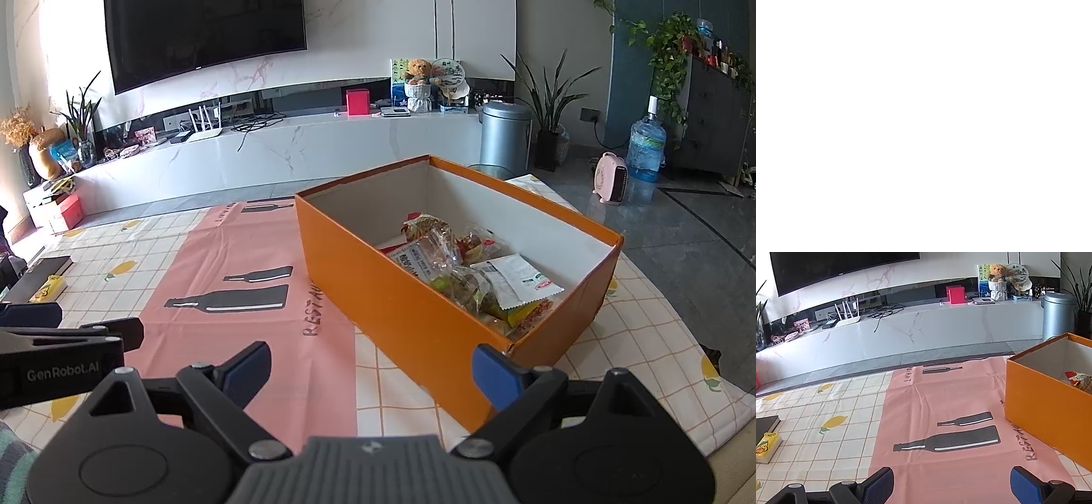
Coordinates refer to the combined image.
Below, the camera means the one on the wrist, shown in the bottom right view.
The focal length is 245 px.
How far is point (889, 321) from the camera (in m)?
1.63
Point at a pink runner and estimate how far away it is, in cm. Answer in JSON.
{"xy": [951, 423], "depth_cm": 43.5}
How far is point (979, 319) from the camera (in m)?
1.69
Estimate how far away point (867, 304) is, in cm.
173.8
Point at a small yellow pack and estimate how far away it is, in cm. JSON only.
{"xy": [765, 453], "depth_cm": 37.9}
